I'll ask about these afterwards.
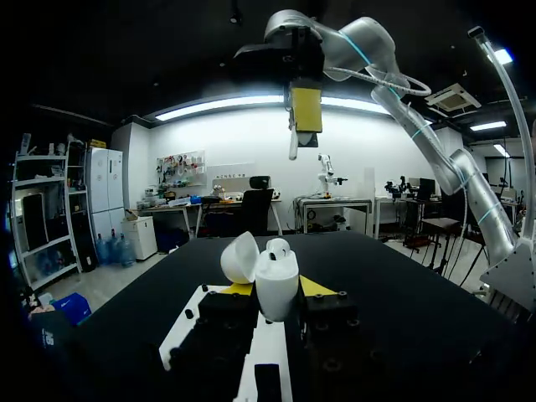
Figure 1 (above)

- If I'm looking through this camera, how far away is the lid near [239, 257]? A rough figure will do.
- 0.1m
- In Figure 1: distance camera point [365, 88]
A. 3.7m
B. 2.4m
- B.
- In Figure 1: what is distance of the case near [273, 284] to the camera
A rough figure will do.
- 0.1m
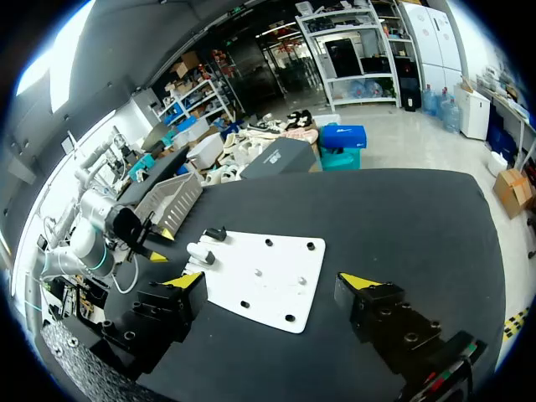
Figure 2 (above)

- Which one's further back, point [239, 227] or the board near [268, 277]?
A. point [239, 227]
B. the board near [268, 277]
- A.
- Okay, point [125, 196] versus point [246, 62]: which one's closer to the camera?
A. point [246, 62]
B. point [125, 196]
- B.
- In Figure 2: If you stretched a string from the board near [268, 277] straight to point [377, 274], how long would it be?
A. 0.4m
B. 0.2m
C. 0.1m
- B.
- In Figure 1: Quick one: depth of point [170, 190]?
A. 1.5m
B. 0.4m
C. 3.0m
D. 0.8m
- C.
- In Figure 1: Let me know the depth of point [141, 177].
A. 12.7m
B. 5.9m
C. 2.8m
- C.
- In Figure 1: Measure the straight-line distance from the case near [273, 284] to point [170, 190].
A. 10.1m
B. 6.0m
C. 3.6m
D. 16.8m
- C.
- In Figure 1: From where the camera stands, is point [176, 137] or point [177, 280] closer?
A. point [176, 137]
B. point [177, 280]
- B.
